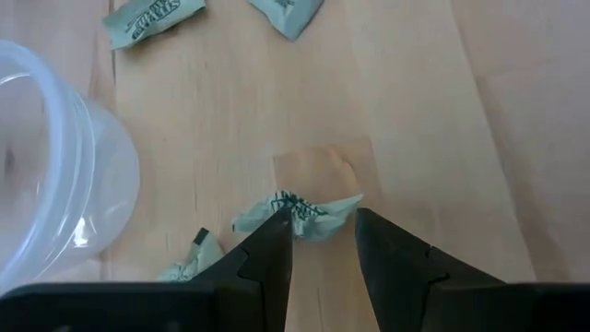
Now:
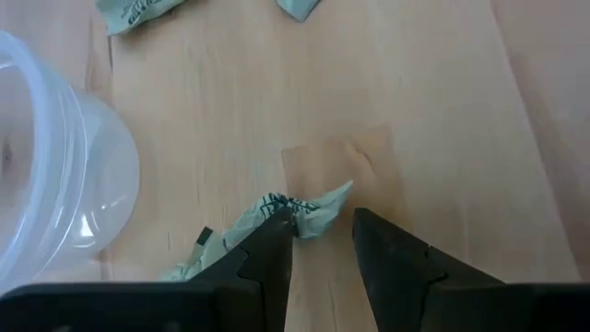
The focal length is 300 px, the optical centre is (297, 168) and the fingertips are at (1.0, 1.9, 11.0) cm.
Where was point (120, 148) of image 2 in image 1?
[121, 154]
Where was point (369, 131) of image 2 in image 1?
[351, 141]
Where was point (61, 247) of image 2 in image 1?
[65, 248]
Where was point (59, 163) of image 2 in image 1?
[73, 168]
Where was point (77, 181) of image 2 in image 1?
[85, 186]
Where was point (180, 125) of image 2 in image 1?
[178, 133]
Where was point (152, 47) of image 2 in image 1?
[154, 60]
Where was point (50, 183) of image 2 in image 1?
[65, 186]
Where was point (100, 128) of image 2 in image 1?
[103, 134]
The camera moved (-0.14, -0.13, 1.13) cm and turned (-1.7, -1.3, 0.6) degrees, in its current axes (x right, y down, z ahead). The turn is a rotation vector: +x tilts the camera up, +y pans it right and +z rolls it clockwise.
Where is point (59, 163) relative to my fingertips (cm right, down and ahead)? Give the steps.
In image 1: (73, 168)
Lens distortion: small
Corrected for the turn = (73, 168) rotated by (1.7, 1.3, -0.6) degrees = (83, 161)
Disparity in x = 83 - 59 = 24 px
Pixels from centre = 83 - 297 = -214 px
Depth = (focal length * move right - pixels from centre * move ahead) / disparity = (300 * (-0.14) - (-214) * 1.13) / 24 = (-42 - (-241.82)) / 24 = 199.82 / 24 = 8.3 cm
Right of the camera = (x - centre x) * depth / focal length = (59 - 297) * 8.3 / 300 = -6.6 cm
Down from the camera = (y - centre y) * depth / focal length = (163 - 168) * 8.3 / 300 = -0.1 cm
Offset = (right, down, depth) - fingertips = (-6.6, -0.1, 8.3) - (1.0, 1.9, 11.0) = (-7.6, -2.0, -2.7) cm
Between the fingers? no
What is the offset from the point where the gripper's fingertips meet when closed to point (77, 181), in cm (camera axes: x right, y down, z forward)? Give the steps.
In image 1: (85, 186)
Lens distortion: small
Corrected for the turn = (85, 186) rotated by (1.7, 1.3, -0.6) degrees = (95, 179)
Disparity in x = 95 - 77 = 18 px
Pixels from centre = 95 - 297 = -202 px
Depth = (focal length * move right - pixels from centre * move ahead) / disparity = (300 * (-0.14) - (-202) * 1.13) / 18 = (-42 - (-228.26)) / 18 = 186.26 / 18 = 10.3 cm
Right of the camera: about -7.7 cm
Down from the camera: about 0.4 cm
Offset = (right, down, depth) - fingertips = (-7.7, 0.4, 10.3) - (1.0, 1.9, 11.0) = (-8.7, -1.5, -0.7) cm
Between the fingers? no
